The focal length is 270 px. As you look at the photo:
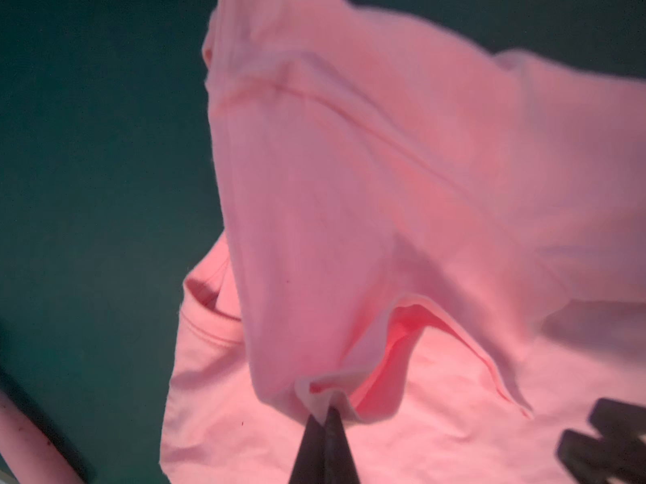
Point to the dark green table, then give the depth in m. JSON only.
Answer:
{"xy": [65, 167], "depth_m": 0.196}

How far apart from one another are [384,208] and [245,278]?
0.297ft

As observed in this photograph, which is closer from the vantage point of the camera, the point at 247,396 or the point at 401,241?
the point at 401,241

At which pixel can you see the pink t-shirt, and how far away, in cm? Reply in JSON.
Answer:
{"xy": [401, 188], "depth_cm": 15.3}

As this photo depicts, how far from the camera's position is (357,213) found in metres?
0.156

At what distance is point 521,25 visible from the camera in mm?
147

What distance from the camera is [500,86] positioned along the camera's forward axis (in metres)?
0.149

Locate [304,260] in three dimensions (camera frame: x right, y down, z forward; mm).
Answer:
(-11, 10, 161)

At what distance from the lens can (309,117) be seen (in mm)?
156

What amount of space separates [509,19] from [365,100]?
86mm

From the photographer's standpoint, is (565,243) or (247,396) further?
(247,396)

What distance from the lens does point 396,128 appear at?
15.1 centimetres

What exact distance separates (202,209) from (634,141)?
0.252m

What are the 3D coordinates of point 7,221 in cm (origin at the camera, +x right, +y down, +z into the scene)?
(-24.1, -1.5, 20.8)

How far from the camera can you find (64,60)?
189 millimetres

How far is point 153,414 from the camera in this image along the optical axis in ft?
0.674

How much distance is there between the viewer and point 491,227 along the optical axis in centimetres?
15.1

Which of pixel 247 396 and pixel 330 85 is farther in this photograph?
pixel 247 396

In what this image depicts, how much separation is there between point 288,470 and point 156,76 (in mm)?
264
